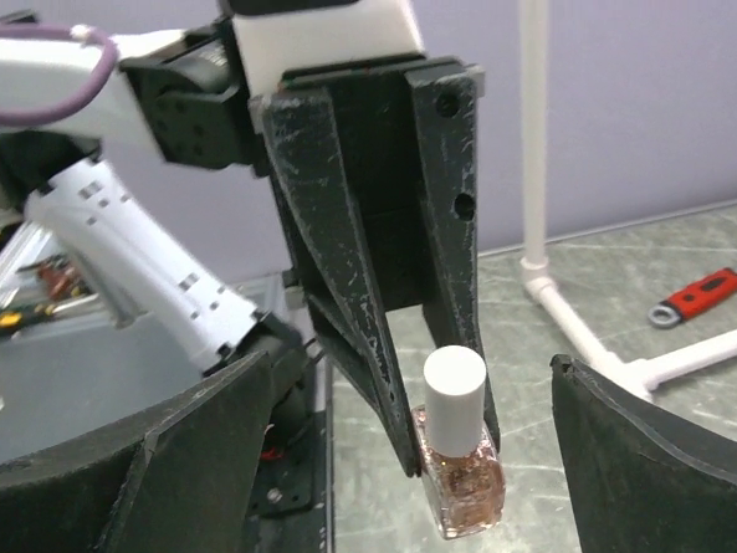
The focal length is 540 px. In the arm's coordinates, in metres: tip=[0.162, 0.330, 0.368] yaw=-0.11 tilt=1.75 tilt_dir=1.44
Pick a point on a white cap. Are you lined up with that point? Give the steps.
White cap: at (453, 372)
Where the gripper would land if lowered vertically: (422, 428)
Offset right in the image ≈ 0.013 m
Offset up in the image ≈ -0.011 m (measured parallel to the ground, though from here the point appears above the landing spot)
Image right, in the arm's axes = (cos(yaw), sin(yaw)) = (cos(-0.11), sin(-0.11)) = (0.994, -0.110)
Image up, in the arm's axes = (-sin(yaw), cos(yaw)) = (0.110, 0.994)
Move = offset right × image right + offset up × image up = 0.013 × (0.994, -0.110) + (-0.011) × (0.110, 0.994) = (0.012, -0.012) m
Goal = tip + move = (0.162, 0.330) + (0.012, -0.012) = (0.174, 0.318) m
Distance to move = √(0.012² + (-0.012)²) = 0.017 m
Lined up (within 0.02 m)? 0.017 < 0.02, so yes
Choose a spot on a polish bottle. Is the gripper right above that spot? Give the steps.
Polish bottle: at (464, 484)
Where the gripper would land if lowered vertically: (422, 428)
Offset right in the image ≈ 0.012 m
Offset up in the image ≈ -0.017 m
Image right, in the arm's axes = (cos(yaw), sin(yaw)) = (cos(-0.11), sin(-0.11)) = (0.994, -0.110)
Image up, in the arm's axes = (-sin(yaw), cos(yaw)) = (0.110, 0.994)
Move = offset right × image right + offset up × image up = 0.012 × (0.994, -0.110) + (-0.017) × (0.110, 0.994) = (0.010, -0.018) m
Goal = tip + move = (0.162, 0.330) + (0.010, -0.018) = (0.172, 0.312) m
Distance to move = √(0.010² + (-0.018)²) = 0.021 m
Lined up (within 0.02 m)? 0.021 ≥ 0.02, so no
